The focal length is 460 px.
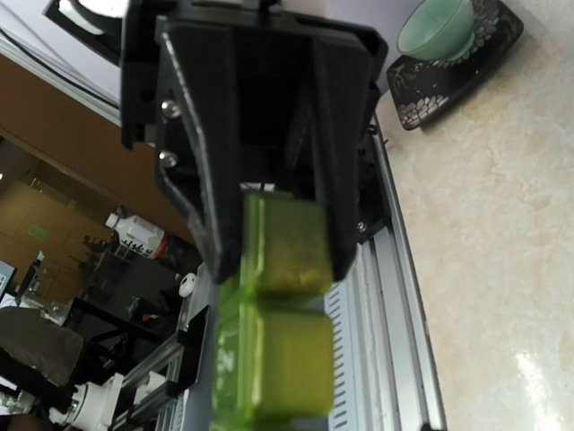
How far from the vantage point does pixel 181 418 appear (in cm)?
70.1

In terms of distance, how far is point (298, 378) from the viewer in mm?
100

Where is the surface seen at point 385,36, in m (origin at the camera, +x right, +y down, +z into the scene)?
(0.164, -0.287, 0.695)

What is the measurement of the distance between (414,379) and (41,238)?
5567mm

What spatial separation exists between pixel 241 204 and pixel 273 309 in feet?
0.091

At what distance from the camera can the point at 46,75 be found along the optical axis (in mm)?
712

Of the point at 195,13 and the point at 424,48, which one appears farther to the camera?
the point at 424,48

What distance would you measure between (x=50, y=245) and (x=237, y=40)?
5698 mm

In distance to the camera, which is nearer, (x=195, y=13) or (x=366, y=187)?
(x=195, y=13)

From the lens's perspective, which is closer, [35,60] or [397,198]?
[397,198]

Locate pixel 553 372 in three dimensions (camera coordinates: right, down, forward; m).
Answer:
(0.188, 0.108, 0.280)

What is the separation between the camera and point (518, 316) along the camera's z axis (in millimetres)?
327

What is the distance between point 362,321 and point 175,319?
3.032 metres

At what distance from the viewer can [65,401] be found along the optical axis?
0.905m

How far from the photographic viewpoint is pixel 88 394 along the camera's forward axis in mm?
928

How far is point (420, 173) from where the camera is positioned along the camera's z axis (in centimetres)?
53.1

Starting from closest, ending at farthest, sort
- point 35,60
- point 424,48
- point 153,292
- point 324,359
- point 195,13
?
point 324,359
point 195,13
point 424,48
point 35,60
point 153,292

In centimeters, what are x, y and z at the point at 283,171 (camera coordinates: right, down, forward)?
(0.0, -1.7, 17.9)

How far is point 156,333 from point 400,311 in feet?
10.675

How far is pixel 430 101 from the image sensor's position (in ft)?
1.868

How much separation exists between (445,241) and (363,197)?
0.162 metres

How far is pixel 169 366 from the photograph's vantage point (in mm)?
851

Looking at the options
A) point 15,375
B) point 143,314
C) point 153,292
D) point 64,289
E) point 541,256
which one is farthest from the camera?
point 64,289
